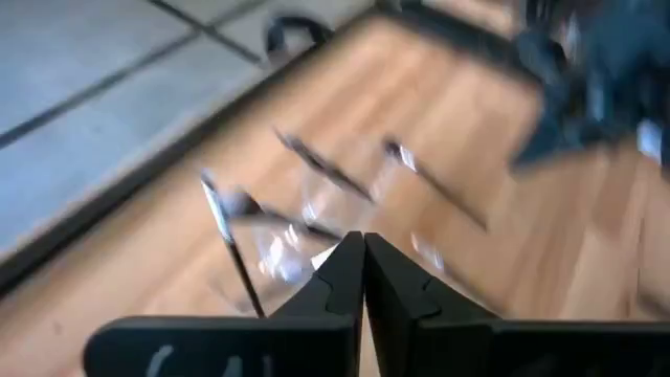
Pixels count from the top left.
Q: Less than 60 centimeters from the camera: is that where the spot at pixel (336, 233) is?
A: Yes.
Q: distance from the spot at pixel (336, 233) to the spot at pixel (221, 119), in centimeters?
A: Around 19.2 centimeters.
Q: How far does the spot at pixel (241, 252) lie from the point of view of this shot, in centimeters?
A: Estimated at 31.9 centimeters.
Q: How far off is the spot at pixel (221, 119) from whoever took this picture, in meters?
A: Approximately 0.394 meters.
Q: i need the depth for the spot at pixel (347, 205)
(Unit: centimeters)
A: It's about 35.7 centimeters away.
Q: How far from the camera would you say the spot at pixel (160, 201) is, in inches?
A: Depth: 13.4 inches.
